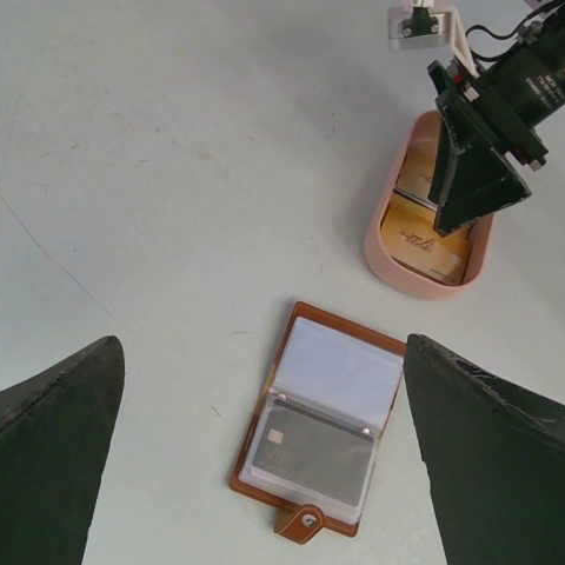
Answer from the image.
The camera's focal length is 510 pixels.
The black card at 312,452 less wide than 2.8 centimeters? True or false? False.
